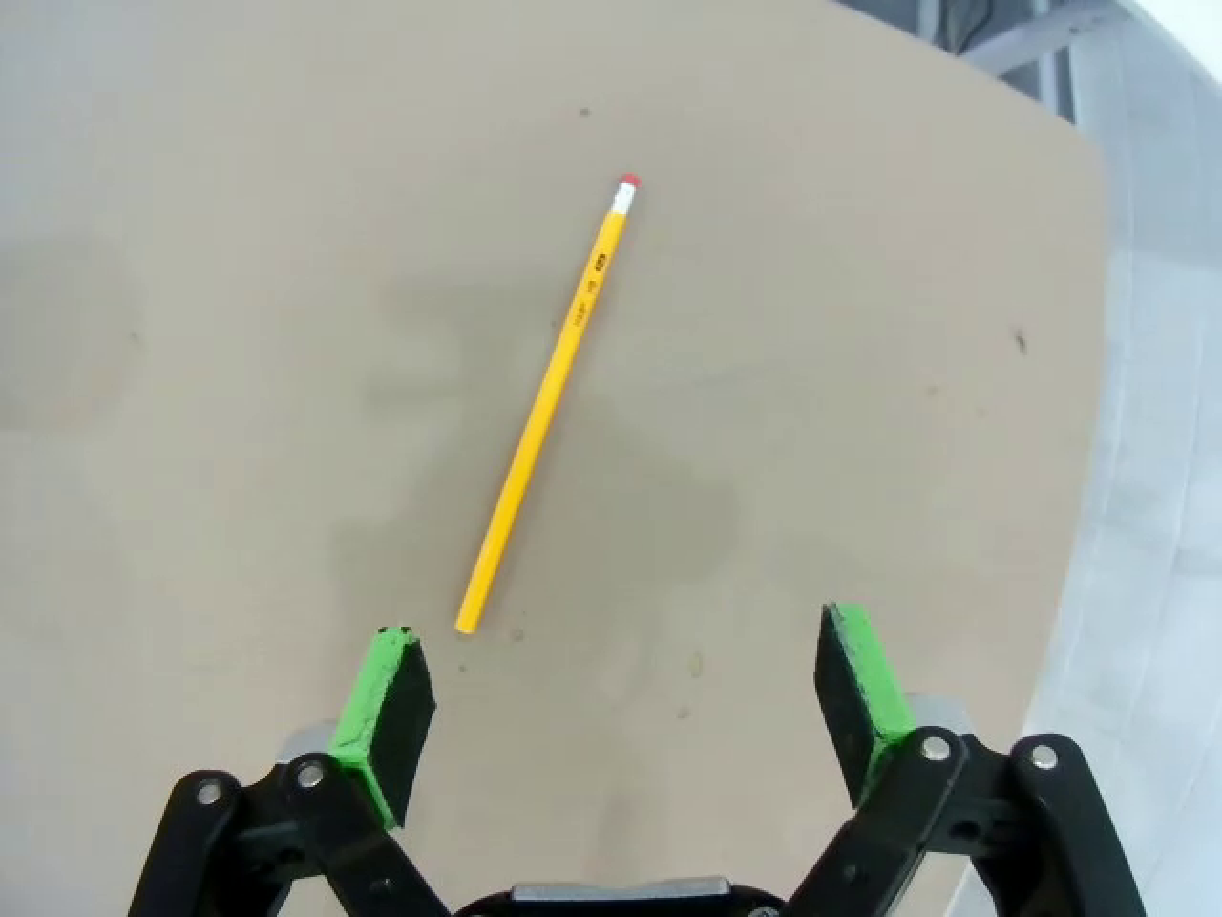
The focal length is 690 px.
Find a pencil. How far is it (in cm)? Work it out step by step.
Pixel: (543, 411)
Endpoints: (462, 632), (631, 175)
Apparent span = √((631 - 462)² + (632 - 175)²) = 487 px
True span ≈ 19.0 cm
Depth = focal length · true span / apparent span = 690 · 19.0 / 487 = 26.9 cm
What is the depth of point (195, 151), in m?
0.21
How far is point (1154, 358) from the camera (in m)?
1.07
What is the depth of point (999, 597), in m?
0.33
